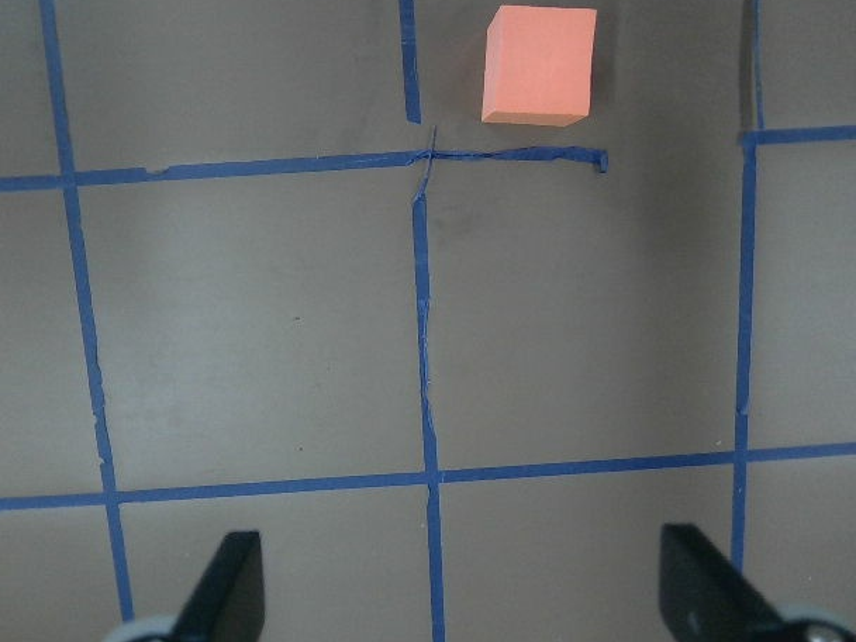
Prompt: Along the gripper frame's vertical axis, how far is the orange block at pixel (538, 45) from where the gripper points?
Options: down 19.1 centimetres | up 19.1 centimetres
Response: up 19.1 centimetres

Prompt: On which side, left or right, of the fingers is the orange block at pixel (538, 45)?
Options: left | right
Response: right

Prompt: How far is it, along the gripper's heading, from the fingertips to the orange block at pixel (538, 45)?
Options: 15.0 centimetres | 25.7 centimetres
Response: 25.7 centimetres

